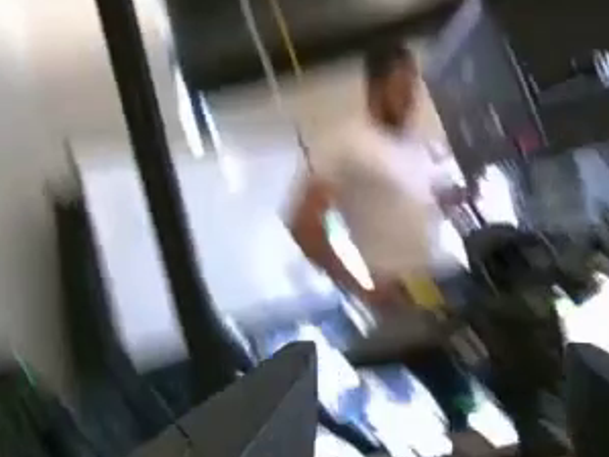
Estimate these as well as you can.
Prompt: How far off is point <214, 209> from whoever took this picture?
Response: It's 2.45 meters away.

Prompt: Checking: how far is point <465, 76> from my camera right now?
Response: Roughly 2.69 meters.

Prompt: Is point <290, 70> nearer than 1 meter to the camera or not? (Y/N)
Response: N

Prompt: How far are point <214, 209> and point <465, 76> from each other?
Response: approx 1.15 meters

